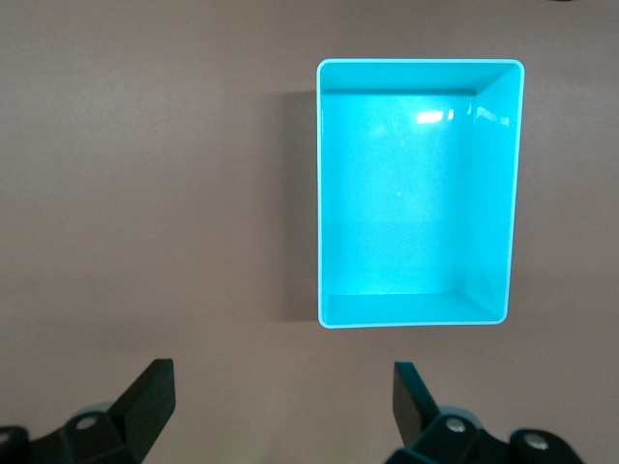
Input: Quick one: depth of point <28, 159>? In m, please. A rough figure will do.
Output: I'd estimate 0.52 metres.
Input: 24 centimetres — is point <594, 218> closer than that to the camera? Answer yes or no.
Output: No.
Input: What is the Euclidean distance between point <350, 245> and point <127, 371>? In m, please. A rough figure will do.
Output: 0.39 metres or so.
